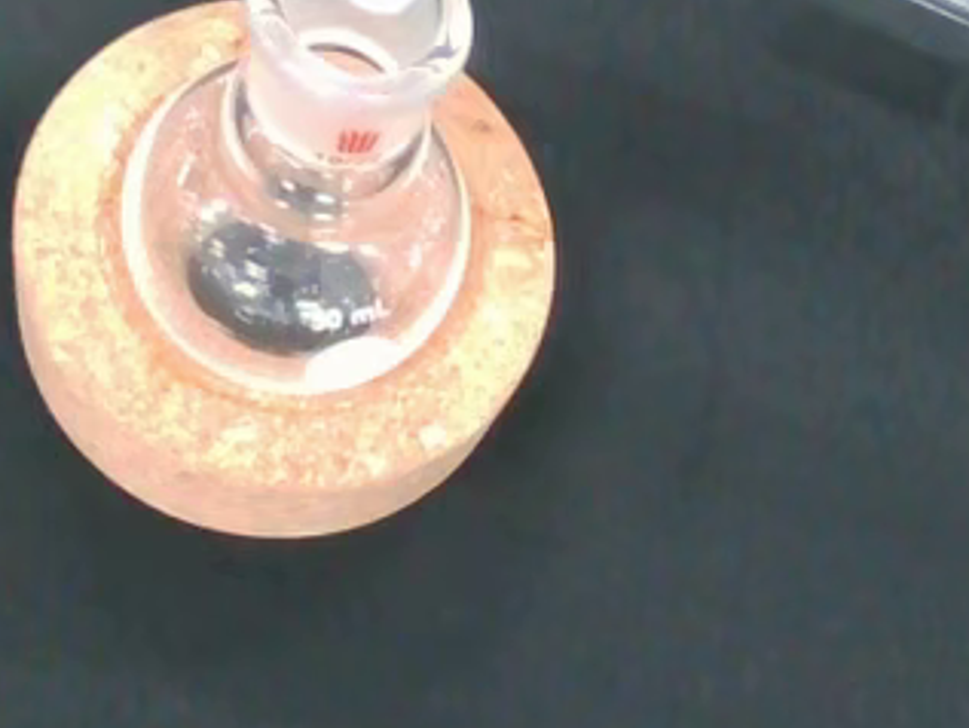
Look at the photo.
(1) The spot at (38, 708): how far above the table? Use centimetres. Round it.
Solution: 0 centimeters
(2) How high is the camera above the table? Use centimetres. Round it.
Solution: 28 centimeters
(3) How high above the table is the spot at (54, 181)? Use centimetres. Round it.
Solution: 3 centimeters
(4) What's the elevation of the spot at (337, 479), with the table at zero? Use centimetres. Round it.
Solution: 3 centimeters
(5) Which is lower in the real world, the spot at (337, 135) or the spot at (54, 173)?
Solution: the spot at (54, 173)
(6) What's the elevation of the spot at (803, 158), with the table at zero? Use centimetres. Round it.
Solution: 0 centimeters
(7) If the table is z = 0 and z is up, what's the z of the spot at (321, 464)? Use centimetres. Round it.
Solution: 3 centimeters
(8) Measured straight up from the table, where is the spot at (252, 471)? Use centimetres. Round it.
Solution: 3 centimeters
